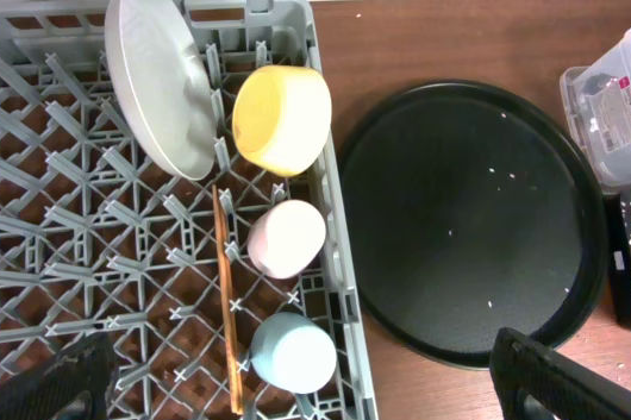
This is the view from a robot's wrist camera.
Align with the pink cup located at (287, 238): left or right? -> Left.
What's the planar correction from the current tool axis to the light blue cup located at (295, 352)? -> 0.9cm left, 18.0cm down.
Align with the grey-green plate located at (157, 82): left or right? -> Left.
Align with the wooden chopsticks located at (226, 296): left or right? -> Left.
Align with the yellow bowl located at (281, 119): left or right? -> Left.
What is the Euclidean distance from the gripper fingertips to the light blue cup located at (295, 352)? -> Approximately 25.2cm.
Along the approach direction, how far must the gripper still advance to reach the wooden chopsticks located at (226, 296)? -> Approximately 25.8cm.
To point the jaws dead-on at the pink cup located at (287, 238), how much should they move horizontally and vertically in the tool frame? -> 1.8cm left, 10.3cm down.
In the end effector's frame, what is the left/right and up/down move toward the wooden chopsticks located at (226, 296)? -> 8.5cm left, 18.5cm down.
